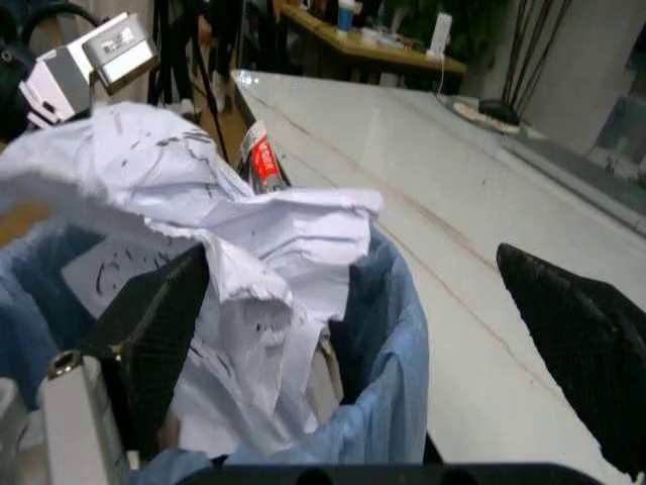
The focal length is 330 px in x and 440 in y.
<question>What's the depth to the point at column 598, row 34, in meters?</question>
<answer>roughly 2.041 meters</answer>
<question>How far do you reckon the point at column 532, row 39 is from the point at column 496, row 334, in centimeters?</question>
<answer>roughly 257.1 centimeters</answer>
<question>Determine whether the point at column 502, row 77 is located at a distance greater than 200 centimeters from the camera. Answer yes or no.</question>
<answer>yes</answer>
